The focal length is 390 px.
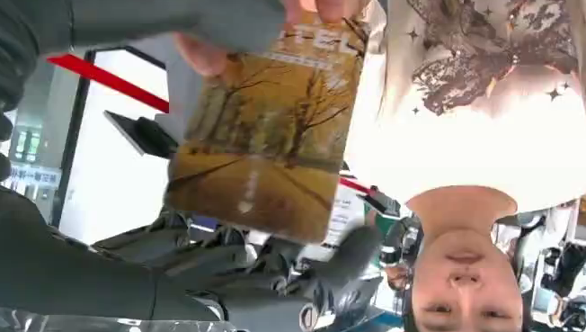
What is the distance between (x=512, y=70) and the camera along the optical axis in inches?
20.86

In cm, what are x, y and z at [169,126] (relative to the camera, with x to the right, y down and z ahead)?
(-46.0, -14.6, 143.5)

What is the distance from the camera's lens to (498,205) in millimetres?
593

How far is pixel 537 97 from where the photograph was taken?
52.4cm

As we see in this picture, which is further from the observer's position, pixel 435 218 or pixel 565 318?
pixel 565 318

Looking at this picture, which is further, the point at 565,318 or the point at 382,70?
the point at 565,318

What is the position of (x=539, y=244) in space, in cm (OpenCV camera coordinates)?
(113.6, 36.2, 181.1)

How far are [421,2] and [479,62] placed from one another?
0.115 metres

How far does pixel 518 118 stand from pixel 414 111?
132 mm

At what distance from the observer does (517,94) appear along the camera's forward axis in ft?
1.733

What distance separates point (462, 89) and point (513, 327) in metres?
0.317

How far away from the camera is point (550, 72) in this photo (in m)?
0.519

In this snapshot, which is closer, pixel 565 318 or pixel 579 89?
pixel 579 89

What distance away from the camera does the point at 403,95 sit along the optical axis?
57.2 centimetres

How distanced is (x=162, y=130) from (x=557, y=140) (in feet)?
4.080

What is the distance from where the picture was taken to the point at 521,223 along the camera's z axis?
5.966 ft

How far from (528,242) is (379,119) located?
155.7 centimetres

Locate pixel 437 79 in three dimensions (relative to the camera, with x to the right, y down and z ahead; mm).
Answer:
(200, -119, 554)

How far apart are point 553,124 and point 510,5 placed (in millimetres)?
166

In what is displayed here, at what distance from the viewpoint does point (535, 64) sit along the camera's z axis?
0.524 m

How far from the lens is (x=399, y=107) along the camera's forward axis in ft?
1.891
